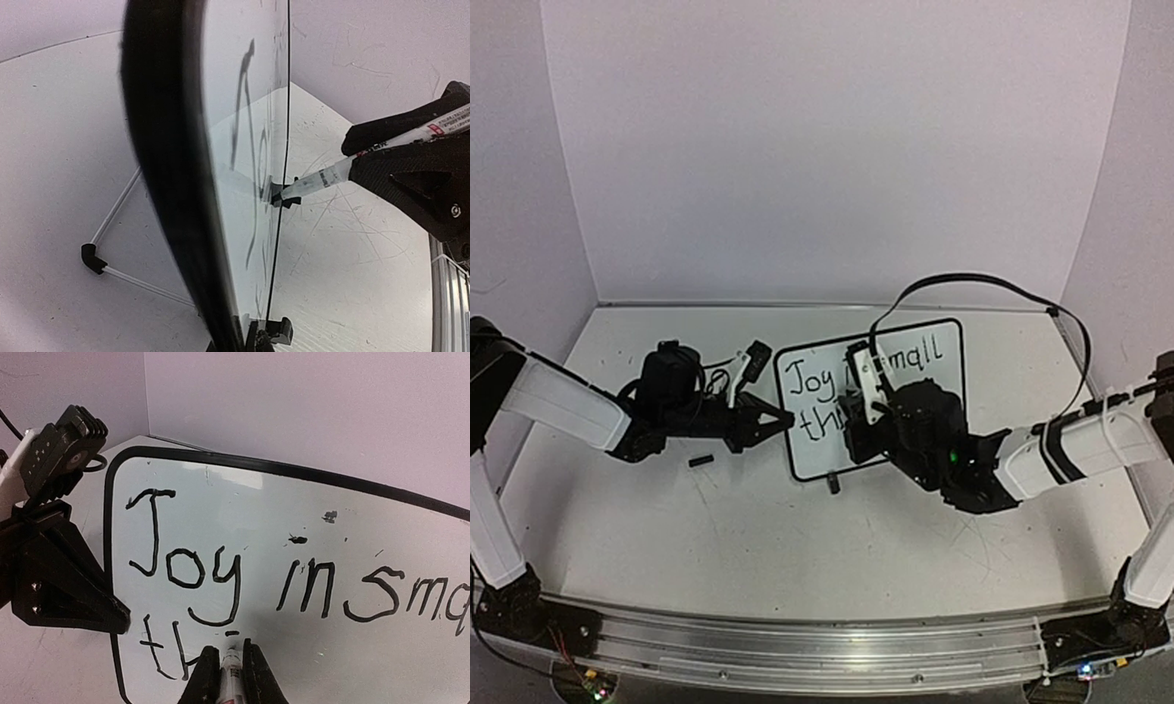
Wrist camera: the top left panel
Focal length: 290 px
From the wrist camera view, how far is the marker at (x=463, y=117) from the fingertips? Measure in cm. Around 13.2 cm.
